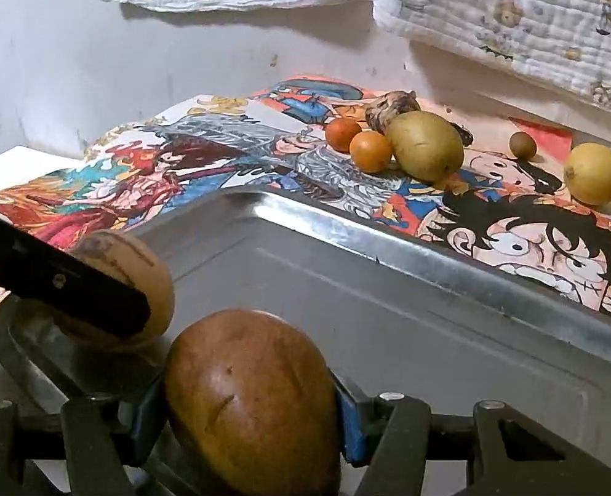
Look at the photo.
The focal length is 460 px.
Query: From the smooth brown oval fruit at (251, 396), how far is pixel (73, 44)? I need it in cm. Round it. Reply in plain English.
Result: The actual distance between the smooth brown oval fruit at (251, 396) and pixel (73, 44) is close to 98 centimeters.
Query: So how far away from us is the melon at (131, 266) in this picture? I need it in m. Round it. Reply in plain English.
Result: The melon at (131, 266) has a depth from the camera of 0.17 meters.
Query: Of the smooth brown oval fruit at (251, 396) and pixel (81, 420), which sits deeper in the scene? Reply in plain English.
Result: Seen from the camera, of the smooth brown oval fruit at (251, 396) and pixel (81, 420) the further one is the smooth brown oval fruit at (251, 396).
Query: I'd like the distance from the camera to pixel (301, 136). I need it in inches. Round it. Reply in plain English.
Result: The distance from the camera to pixel (301, 136) is 17 inches.
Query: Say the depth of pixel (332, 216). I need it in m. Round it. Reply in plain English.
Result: The camera sees pixel (332, 216) at a depth of 0.28 meters.
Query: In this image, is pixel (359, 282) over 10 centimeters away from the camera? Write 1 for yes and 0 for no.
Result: 1
